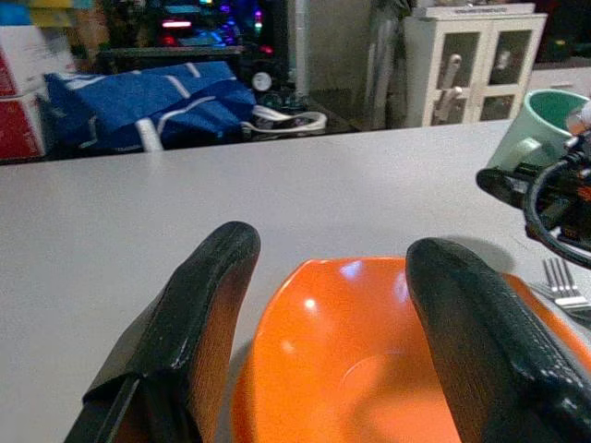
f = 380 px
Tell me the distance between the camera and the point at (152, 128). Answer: About 66.3 cm
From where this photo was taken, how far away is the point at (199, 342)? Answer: About 6.3 cm
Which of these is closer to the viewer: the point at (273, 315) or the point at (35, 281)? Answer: The point at (273, 315)
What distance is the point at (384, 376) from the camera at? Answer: About 25.0 cm
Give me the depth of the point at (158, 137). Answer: About 67.7 cm
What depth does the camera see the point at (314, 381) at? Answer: About 23.6 cm
